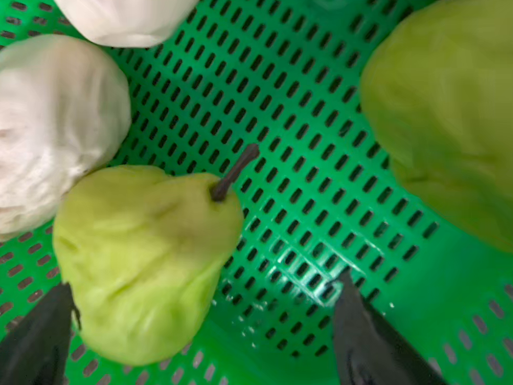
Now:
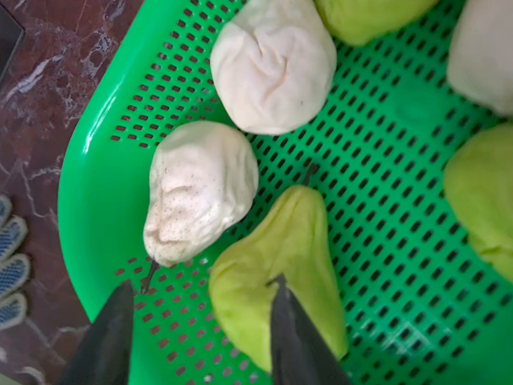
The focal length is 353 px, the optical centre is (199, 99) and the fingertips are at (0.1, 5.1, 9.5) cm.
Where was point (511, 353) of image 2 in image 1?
[434, 294]
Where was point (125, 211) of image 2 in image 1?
out of view
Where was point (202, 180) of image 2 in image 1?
[22, 120]
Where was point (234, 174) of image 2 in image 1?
[80, 106]
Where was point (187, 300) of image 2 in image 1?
[43, 281]
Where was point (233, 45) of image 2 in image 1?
out of view
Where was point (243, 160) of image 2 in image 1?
[98, 85]
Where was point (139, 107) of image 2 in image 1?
out of view
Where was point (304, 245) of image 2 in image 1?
[195, 189]
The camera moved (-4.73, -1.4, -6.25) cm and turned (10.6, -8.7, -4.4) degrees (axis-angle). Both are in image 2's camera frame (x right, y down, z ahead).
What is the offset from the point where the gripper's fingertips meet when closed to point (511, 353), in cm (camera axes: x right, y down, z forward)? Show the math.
Same point in image 1: (434, 294)
Lens distortion: small
With the camera's turn undone = (434, 294) rotated by (-10.6, 8.7, 4.4) degrees = (543, 453)
Disparity in y = 453 - 353 = 100 px
Pixels from centre = 453 - 99 = 354 px
Depth = (focal length · move down - pixels from centre · move ahead) / disparity = (353 · (-1.4) - 354 · (-6.25)) / 100 = (-494.2 - (-2212.5)) / 100 = 1718.3 / 100 = 17.2 cm
Right of the camera ≈ 15.3 cm
Down from the camera ≈ 11.6 cm
From the fingertips = (right, down, depth) - fingertips = (15.3, 11.6, 17.2) - (0.1, 5.1, 9.5) = (15.2, 6.5, 7.7) cm
Is that point where the fingertips would close? no
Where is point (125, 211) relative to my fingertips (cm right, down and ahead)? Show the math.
Same point in image 1: out of view, so can't triangulate
Depth by eye ≈ 23.9 cm
Right of the camera ≈ -5.0 cm
Down from the camera ≈ 7.1 cm
From the fingertips = (right, down, depth) - fingertips = (-5.0, 7.1, 23.9) - (0.1, 5.1, 9.5) = (-5.1, 2.0, 14.4) cm
Is that point where the fingertips would close? no
